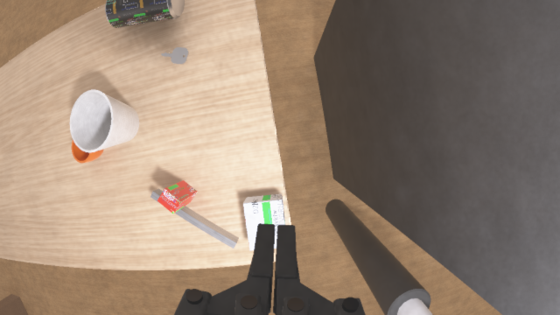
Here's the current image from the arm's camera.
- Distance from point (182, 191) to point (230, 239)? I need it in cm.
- 9.9 centimeters
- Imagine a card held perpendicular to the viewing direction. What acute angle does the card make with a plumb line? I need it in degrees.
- 86 deg
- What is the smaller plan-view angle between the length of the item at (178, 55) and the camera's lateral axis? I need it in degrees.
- 11 deg
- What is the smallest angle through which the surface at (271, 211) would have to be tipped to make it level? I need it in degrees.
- 0 deg
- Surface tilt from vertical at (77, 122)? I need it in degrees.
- 8 deg
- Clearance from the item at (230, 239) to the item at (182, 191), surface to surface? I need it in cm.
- 1.0 centimeters
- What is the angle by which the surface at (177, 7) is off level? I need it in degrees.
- 90 deg
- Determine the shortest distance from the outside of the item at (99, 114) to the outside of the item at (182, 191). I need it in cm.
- 10.0 centimeters
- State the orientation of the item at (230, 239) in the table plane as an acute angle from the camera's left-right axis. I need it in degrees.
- 30 deg
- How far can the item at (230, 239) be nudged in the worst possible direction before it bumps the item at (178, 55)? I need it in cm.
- 19.9 centimeters
